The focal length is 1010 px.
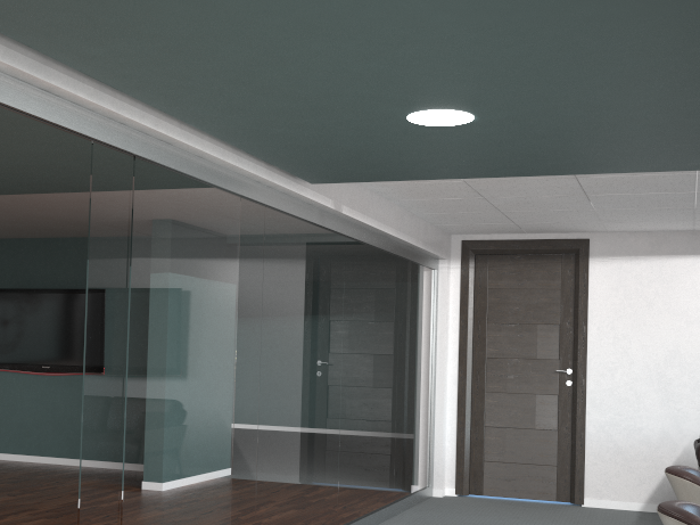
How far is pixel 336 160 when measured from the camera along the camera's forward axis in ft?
15.2

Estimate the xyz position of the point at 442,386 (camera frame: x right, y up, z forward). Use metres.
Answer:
(0.76, -1.03, 8.39)

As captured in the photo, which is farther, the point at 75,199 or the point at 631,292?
the point at 631,292

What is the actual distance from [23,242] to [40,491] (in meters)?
3.10

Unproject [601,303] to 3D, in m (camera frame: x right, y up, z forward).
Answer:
(2.01, -0.33, 8.19)

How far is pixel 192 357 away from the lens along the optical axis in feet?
14.0

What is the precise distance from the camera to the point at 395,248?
284 inches

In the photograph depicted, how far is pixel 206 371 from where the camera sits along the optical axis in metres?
4.38

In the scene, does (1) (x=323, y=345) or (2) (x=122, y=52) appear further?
(1) (x=323, y=345)

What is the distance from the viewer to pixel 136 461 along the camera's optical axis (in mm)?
3791

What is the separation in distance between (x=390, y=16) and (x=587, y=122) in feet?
4.52

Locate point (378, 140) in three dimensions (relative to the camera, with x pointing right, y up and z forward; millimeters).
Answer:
(115, 499, 4203)

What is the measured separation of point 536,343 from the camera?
8.36 m

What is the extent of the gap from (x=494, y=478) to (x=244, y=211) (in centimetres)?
445

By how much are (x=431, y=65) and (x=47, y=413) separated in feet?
25.0

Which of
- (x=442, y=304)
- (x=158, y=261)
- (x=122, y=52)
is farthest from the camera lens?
(x=442, y=304)

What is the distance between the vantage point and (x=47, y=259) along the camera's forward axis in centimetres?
987

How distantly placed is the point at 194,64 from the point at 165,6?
1.71 ft

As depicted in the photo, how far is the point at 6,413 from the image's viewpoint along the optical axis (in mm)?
9849

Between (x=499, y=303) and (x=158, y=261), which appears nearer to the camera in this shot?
(x=158, y=261)

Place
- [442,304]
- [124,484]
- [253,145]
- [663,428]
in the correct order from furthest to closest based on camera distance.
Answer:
[442,304] > [663,428] > [253,145] > [124,484]

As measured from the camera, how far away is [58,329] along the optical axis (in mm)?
9635

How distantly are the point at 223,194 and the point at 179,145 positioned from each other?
1.77 ft
